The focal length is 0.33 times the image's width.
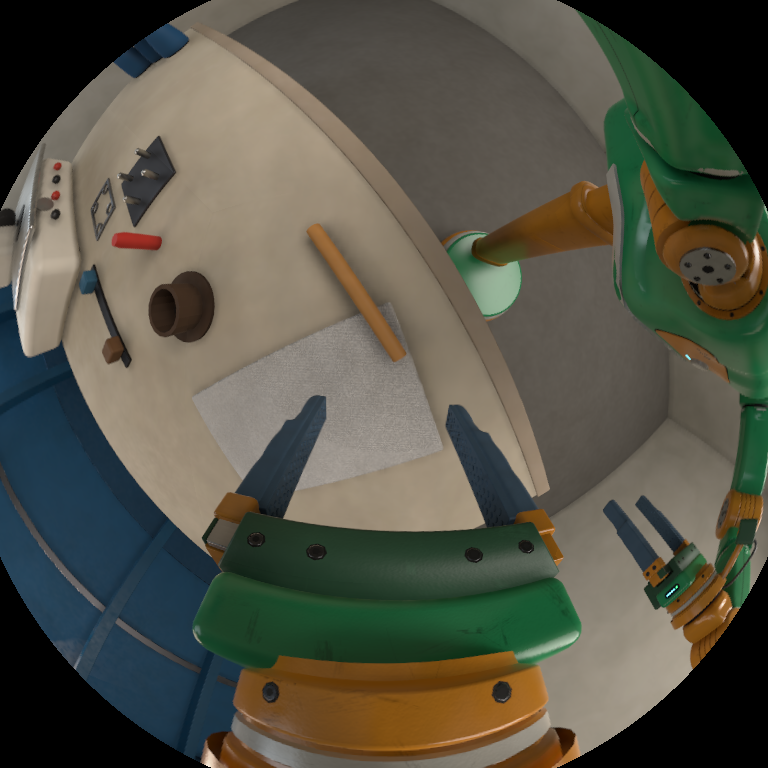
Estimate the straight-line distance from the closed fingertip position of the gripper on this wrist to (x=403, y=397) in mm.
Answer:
279

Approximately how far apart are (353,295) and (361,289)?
1.5 centimetres

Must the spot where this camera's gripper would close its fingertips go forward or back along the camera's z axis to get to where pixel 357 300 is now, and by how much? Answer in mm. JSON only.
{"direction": "forward", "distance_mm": 202}

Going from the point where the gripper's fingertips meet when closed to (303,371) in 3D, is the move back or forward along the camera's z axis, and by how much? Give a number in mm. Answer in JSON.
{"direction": "forward", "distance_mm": 264}

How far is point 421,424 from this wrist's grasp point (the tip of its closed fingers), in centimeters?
30.8

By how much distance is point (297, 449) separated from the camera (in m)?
0.105

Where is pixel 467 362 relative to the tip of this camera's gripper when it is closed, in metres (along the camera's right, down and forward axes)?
(0.146, -0.057, 0.266)

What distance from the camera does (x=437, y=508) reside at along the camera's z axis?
1.814 feet

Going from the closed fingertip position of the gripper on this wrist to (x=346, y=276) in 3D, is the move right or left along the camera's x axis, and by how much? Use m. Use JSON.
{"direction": "left", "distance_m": 0.059}

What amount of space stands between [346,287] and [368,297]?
0.123 feet

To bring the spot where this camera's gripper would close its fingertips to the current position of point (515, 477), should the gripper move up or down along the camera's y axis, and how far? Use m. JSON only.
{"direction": "down", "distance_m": 0.021}

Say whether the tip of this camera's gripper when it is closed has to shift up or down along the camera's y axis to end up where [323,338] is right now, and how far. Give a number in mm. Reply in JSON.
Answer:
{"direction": "up", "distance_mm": 95}

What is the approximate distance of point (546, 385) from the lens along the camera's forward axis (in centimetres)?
124.2

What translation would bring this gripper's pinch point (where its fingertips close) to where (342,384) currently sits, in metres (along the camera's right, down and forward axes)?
(-0.074, -0.018, 0.271)

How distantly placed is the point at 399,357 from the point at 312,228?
0.251 metres

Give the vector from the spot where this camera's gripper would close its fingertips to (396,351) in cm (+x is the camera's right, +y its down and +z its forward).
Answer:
(1.7, -6.8, 22.0)

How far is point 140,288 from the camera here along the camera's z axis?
379mm

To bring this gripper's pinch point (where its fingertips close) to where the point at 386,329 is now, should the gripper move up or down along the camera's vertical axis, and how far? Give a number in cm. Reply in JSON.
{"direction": "up", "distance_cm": 10.2}

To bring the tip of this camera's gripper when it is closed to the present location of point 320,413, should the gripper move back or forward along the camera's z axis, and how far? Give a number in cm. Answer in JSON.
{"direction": "back", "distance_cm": 2.0}

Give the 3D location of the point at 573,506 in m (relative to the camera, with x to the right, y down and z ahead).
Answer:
(1.601, 1.035, 1.547)
